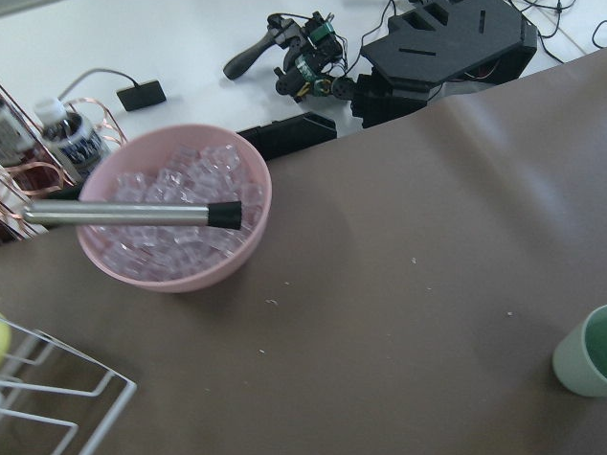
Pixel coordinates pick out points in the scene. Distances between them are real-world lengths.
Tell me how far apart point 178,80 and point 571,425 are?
74.9 cm

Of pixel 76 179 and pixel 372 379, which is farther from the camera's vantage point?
pixel 76 179

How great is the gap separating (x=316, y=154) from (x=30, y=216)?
0.33m

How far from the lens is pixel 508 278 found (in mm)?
490

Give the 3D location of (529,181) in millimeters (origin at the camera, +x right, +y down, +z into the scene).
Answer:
(279, -57, 548)

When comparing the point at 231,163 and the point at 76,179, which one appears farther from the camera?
the point at 76,179

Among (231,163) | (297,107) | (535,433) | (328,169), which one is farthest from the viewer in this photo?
(297,107)

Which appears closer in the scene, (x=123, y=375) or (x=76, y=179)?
(x=123, y=375)

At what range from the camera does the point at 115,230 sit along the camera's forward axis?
0.47 metres

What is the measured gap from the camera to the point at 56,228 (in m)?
0.55

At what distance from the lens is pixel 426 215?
1.749 ft

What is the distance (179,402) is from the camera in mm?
443

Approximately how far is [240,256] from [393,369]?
0.19 m

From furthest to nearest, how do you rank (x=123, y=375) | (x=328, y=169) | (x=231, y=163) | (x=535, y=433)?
(x=328, y=169), (x=231, y=163), (x=123, y=375), (x=535, y=433)

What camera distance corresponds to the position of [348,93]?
694 mm

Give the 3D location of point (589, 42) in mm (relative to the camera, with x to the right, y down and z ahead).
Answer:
(512, -331, 795)

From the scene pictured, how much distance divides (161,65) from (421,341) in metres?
0.66

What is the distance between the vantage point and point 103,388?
1.484 feet

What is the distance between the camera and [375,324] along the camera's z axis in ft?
1.55

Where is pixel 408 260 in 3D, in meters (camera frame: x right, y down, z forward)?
(0.119, 0.037, 0.506)

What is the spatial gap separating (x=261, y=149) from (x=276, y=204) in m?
0.09

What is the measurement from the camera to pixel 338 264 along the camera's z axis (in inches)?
19.95

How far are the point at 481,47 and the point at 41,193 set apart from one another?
26.04 inches
